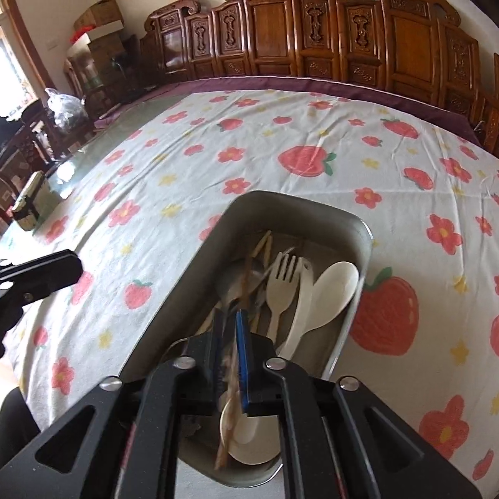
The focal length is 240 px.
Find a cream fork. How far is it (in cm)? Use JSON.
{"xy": [283, 281], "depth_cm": 19.1}
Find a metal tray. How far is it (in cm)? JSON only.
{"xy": [327, 234], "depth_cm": 19.8}
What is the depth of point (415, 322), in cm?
15.5
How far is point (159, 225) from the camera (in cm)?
28.9
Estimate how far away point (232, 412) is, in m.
0.130
